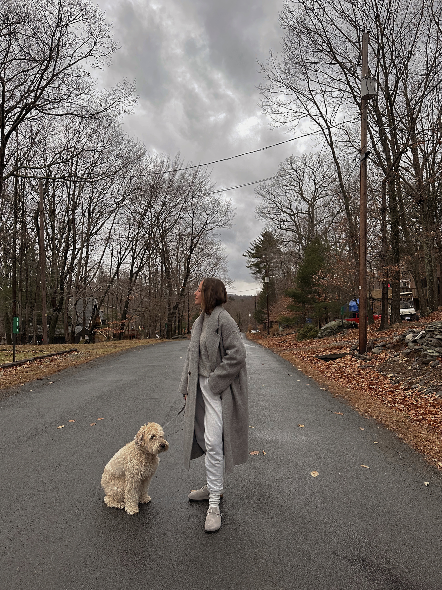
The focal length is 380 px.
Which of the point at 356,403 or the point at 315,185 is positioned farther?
the point at 315,185

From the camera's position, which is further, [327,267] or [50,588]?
[327,267]

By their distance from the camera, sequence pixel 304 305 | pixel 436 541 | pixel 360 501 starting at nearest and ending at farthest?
pixel 436 541
pixel 360 501
pixel 304 305

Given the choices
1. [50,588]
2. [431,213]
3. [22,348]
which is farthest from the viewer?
[431,213]

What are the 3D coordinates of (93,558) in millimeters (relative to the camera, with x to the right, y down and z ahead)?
(-864, 1781, 2578)

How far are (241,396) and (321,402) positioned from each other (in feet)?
15.8

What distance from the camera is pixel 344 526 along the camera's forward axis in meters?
3.02

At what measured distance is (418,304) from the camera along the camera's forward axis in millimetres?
33250

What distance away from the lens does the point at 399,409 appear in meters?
7.07

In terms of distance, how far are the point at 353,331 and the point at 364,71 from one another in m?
13.1

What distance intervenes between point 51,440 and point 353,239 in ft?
57.4

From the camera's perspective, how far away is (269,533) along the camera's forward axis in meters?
2.91

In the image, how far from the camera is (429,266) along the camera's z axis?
74.1 feet

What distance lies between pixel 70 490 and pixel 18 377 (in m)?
7.19

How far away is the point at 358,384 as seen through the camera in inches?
372

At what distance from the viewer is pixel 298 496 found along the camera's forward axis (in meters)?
3.52

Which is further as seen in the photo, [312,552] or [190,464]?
[190,464]

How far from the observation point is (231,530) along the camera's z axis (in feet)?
9.68

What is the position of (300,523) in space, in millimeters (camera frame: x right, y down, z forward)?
(637, 1830, 3055)

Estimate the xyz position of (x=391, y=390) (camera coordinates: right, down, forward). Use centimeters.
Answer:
(386, 215, 862)

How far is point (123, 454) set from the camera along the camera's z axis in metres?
3.27

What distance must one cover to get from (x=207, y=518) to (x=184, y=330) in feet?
221

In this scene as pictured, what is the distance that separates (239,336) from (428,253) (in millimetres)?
22739
